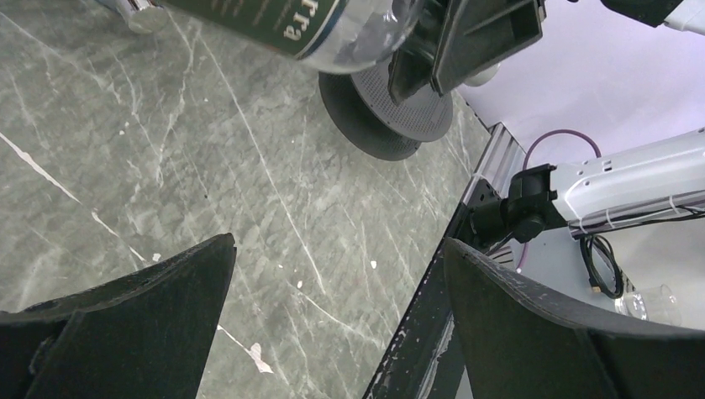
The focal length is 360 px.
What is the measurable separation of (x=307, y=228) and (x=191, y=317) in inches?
12.14

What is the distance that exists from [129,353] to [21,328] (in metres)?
0.030

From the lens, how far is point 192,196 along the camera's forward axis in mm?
355

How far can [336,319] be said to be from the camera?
40.2 centimetres

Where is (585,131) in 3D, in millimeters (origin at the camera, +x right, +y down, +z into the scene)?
(452, -132, 699)

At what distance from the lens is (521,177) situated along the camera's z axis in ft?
1.714

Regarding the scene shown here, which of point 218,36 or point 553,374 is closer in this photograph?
point 553,374

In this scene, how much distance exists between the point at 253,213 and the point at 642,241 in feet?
3.095

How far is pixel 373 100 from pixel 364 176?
0.102 meters

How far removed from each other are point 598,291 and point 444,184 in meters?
0.483

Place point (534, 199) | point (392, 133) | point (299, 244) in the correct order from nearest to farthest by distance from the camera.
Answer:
point (299, 244)
point (534, 199)
point (392, 133)

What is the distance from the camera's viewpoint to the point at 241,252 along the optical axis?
1.198 feet

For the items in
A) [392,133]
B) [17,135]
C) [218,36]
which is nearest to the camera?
[17,135]

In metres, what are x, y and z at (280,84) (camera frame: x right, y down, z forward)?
(-0.092, -0.147, 0.464)

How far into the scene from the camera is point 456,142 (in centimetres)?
65.4

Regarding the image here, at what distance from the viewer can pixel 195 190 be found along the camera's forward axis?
1.177ft

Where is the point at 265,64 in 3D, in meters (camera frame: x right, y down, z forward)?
(-0.111, -0.171, 0.460)

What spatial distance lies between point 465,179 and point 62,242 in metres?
0.556

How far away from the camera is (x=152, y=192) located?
335 millimetres

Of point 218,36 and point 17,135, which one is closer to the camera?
point 17,135

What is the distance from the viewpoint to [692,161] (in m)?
0.374

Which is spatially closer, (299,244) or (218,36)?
(299,244)

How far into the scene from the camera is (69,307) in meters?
0.074
